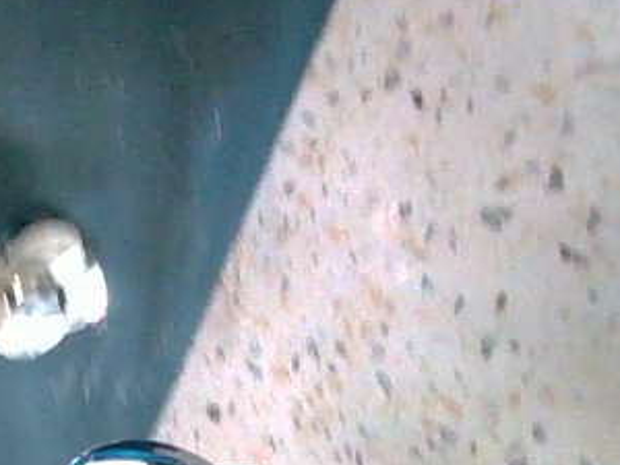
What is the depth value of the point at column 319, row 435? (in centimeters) approximately 14.0 centimeters
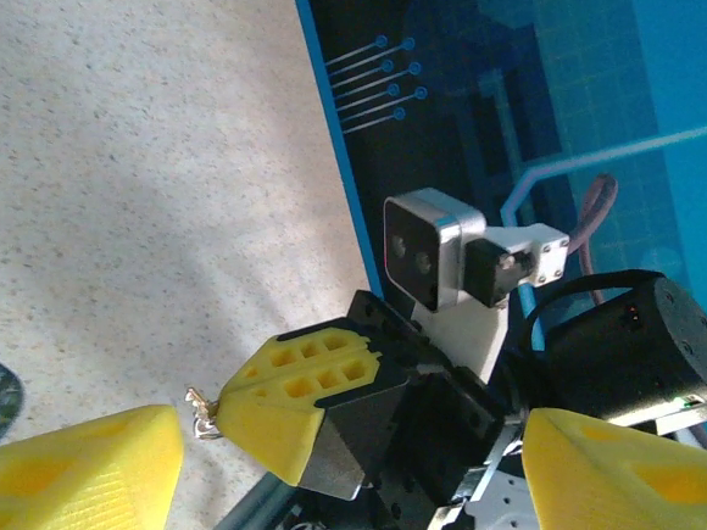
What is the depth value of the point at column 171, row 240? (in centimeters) approximately 37.9 centimeters
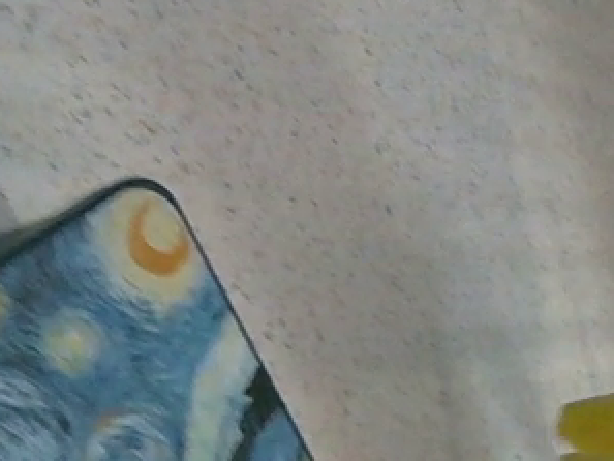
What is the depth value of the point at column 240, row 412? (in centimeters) approximately 22.0 centimeters
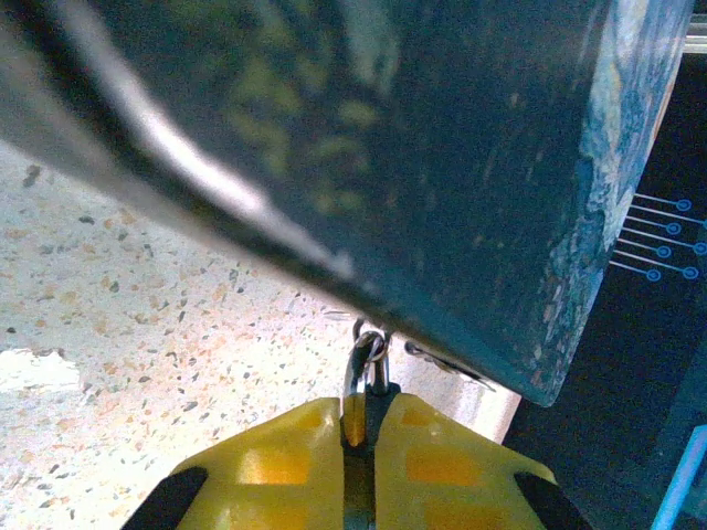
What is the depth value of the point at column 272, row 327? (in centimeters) approximately 14.5 centimeters
